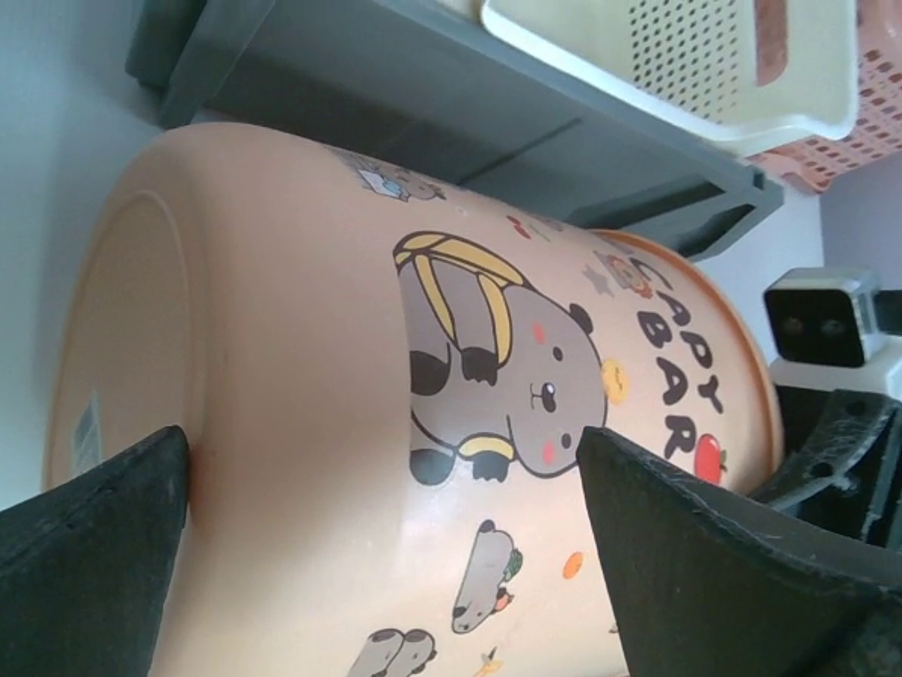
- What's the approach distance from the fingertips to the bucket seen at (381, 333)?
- 0.024 m in the pointing direction.
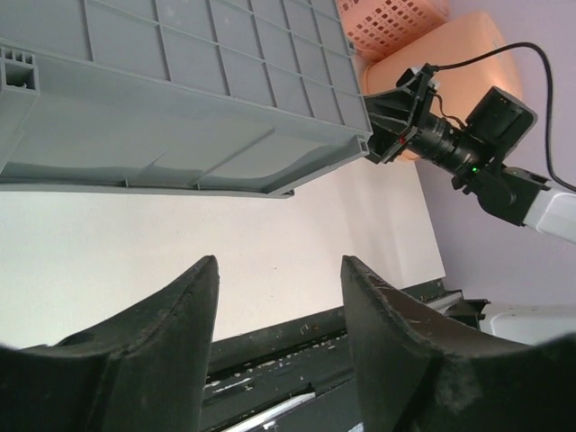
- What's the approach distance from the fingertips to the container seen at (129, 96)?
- 0.140 m in the pointing direction.
